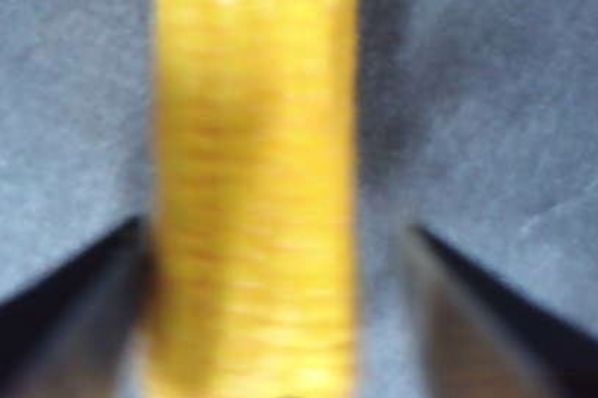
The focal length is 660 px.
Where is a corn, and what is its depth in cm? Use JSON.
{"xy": [253, 106], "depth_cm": 10.8}
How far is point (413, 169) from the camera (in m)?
0.15
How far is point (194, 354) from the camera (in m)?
0.11
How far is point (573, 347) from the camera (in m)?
0.09
